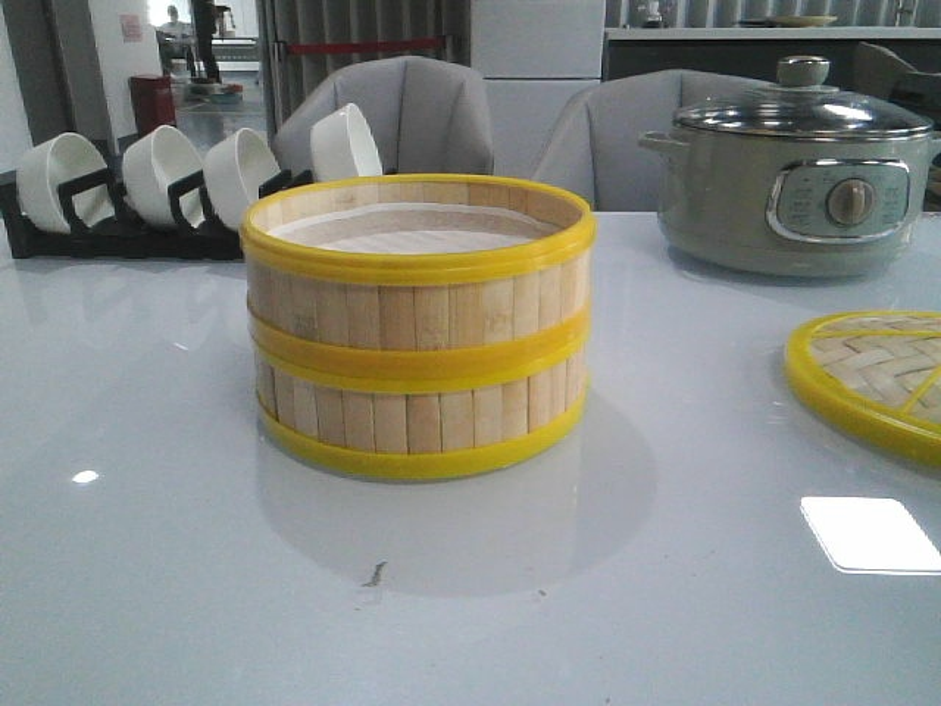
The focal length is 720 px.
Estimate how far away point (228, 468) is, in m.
0.421
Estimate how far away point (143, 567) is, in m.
0.343
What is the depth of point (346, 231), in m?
0.537
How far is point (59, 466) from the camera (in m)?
0.422
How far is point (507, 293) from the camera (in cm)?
37.6
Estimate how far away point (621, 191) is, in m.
1.079
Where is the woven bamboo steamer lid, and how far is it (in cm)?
(877, 375), 45.7 cm
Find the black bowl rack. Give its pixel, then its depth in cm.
(96, 225), 84.5 cm
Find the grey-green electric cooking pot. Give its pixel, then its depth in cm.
(750, 206), 65.9 cm
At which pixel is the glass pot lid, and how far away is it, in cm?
(802, 102), 69.9 cm
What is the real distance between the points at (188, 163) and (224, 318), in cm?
31.0
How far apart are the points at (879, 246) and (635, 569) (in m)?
0.474
